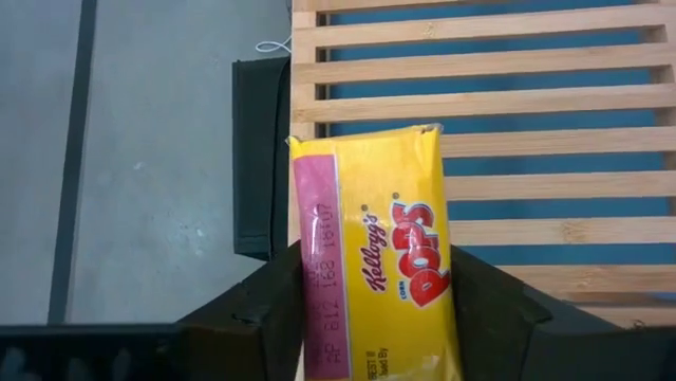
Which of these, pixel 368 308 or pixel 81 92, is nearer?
pixel 368 308

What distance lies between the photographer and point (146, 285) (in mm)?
1280

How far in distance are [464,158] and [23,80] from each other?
199.6 centimetres

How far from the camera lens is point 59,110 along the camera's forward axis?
1445mm

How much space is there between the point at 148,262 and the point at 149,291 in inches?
4.17

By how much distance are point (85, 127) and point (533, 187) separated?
1.72 m

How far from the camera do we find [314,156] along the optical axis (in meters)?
0.09

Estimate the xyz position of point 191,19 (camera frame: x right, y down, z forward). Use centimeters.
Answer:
(-62.7, -73.2, 142.7)

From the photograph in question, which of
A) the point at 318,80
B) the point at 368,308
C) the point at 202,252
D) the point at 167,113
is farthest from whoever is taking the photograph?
the point at 167,113

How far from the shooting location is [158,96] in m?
1.39

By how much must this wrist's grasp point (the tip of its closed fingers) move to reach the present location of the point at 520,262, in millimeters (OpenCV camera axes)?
(98, 23, 95)

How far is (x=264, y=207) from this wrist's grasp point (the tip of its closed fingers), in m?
0.64

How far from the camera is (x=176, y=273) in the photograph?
1.27 m

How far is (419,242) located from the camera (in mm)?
85

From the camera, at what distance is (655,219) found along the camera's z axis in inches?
7.68

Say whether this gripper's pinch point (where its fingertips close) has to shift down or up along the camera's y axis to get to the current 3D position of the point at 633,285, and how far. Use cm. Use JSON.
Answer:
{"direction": "down", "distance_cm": 3.2}

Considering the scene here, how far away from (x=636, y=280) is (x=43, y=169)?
1.87 meters

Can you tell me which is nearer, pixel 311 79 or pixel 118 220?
pixel 311 79

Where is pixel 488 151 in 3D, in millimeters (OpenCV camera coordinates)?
(90, -26, 209)

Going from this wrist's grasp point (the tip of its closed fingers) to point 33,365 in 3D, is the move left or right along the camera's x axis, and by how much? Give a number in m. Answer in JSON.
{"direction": "left", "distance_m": 0.043}

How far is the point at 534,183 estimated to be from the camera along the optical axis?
203 millimetres

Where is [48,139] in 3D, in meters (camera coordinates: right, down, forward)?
(-1.240, -0.231, 1.433)

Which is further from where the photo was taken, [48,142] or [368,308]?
[48,142]

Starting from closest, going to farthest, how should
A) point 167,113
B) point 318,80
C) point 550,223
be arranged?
point 550,223
point 318,80
point 167,113

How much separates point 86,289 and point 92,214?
0.29 metres

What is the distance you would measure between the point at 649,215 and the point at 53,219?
179.6 centimetres

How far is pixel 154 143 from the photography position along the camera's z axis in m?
1.36
